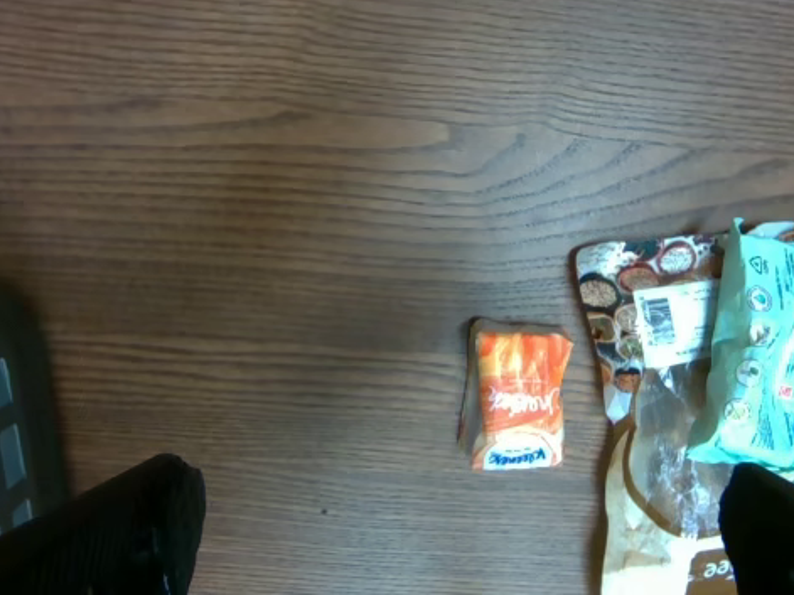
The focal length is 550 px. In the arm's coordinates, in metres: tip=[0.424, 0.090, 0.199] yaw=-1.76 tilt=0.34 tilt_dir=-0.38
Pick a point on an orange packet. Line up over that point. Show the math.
Orange packet: pixel (520, 353)
Going straight down, the gripper lands at: (429, 309)
Offset right in the picture ≈ 0.045 m
Offset up in the picture ≈ -0.018 m
Picture right, in the arm's axes = (cos(yaw), sin(yaw)) = (cos(-1.76), sin(-1.76)) = (-0.188, -0.982)
Picture up, in the arm's axes = (-sin(yaw), cos(yaw)) = (0.982, -0.188)
Move = offset right × picture right + offset up × picture up = 0.045 × (-0.188, -0.982) + (-0.018) × (0.982, -0.188) = (-0.026, -0.041) m
Goal = tip + move = (0.424, 0.090) + (-0.026, -0.041) = (0.398, 0.049) m
Length of the move = √((-0.026)² + (-0.041)²) = 0.049 m
Lined up before the move (within 0.02 m)? 0.049 ≥ 0.02, so no
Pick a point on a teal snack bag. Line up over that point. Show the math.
Teal snack bag: pixel (789, 275)
Going straight down, the gripper lands at: (429, 309)
Offset right in the picture ≈ 0.173 m
Offset up in the picture ≈ 0.023 m
Picture right, in the arm's axes = (cos(yaw), sin(yaw)) = (cos(-1.76), sin(-1.76)) = (-0.188, -0.982)
Picture up, in the arm's axes = (-sin(yaw), cos(yaw)) = (0.982, -0.188)
Move = offset right × picture right + offset up × picture up = 0.173 × (-0.188, -0.982) + 0.023 × (0.982, -0.188) = (-0.010, -0.174) m
Goal = tip + move = (0.424, 0.090) + (-0.010, -0.174) = (0.414, -0.084) m
Length of the move = √((-0.010)² + (-0.174)²) = 0.174 m
Lined up before the move (within 0.02 m)? 0.174 ≥ 0.02, so no
